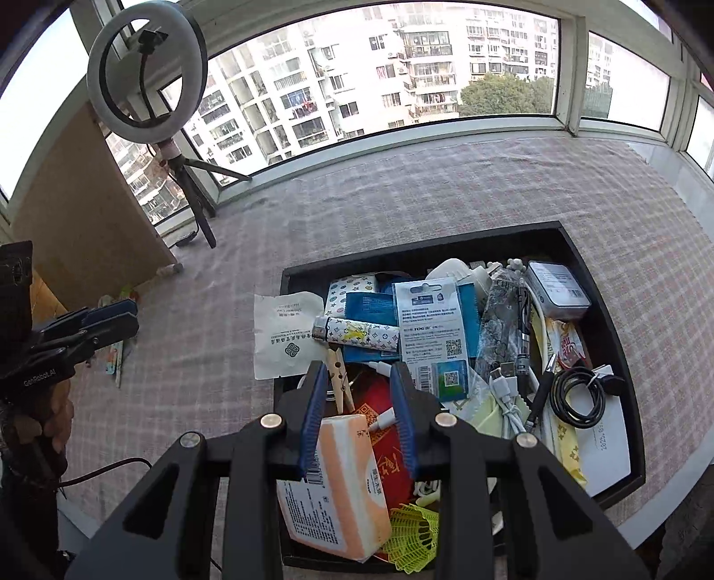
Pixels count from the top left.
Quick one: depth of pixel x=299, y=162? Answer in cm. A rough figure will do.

51 cm

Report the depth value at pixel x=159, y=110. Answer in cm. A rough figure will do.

31 cm

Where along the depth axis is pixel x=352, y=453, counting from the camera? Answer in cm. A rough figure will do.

16 cm

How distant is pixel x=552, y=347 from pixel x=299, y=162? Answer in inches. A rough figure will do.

21 in

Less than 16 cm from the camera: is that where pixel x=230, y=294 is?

no

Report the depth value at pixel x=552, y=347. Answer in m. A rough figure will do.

0.20 m

